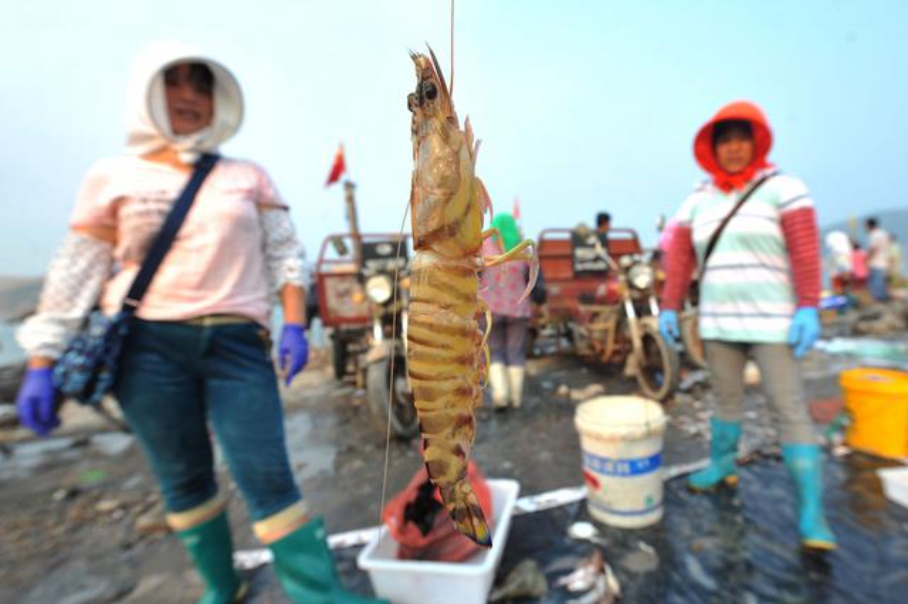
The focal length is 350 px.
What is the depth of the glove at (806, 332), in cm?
122.0
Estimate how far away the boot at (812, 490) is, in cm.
120.5
